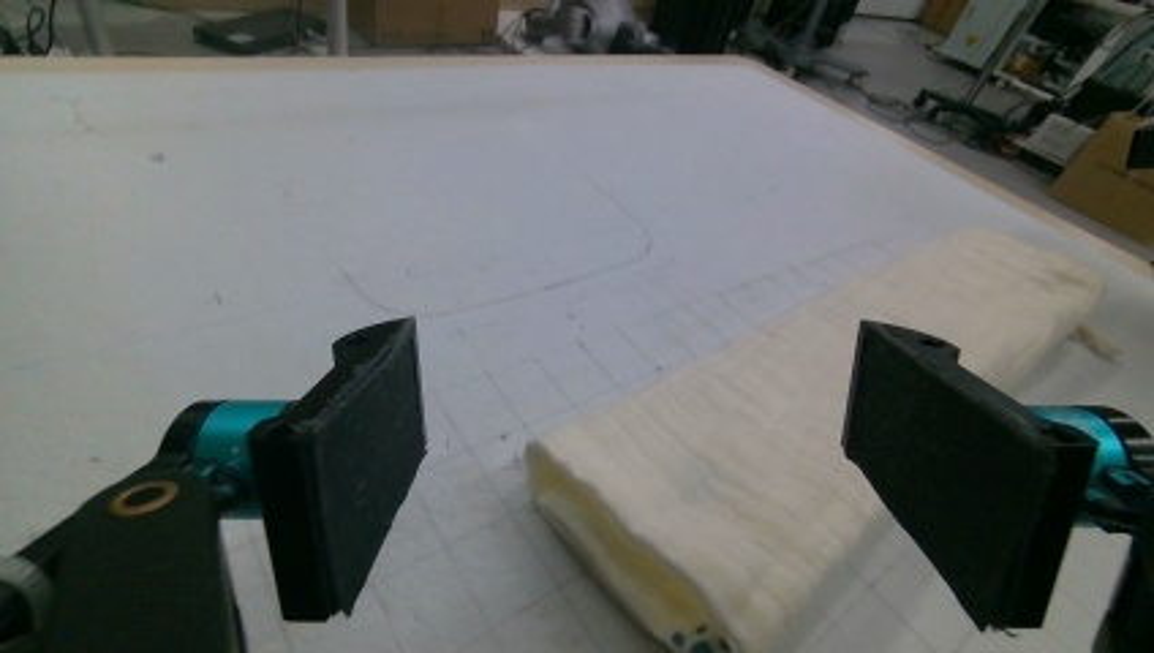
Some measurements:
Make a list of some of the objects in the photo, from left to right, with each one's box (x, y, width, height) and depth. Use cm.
1. folded cream towel: [525, 231, 577, 419], 14.5 cm
2. cardboard box: [1051, 112, 103, 133], 257.1 cm

